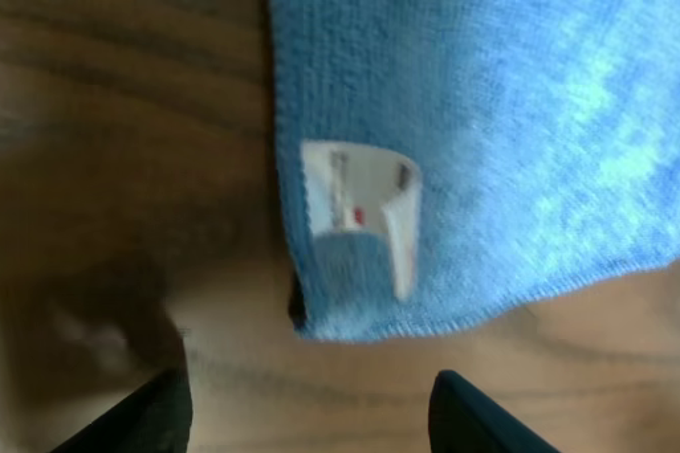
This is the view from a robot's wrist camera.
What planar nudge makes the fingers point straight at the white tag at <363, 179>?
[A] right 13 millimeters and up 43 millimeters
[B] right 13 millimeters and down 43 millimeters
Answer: [A] right 13 millimeters and up 43 millimeters
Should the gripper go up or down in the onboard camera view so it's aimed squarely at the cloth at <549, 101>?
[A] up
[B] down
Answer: [A] up
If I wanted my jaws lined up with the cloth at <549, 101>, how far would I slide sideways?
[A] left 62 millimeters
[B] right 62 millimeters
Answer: [B] right 62 millimeters
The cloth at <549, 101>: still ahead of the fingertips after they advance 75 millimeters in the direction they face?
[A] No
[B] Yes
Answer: [A] No
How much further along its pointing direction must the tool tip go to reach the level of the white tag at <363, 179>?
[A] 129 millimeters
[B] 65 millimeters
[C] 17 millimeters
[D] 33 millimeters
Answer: [C] 17 millimeters
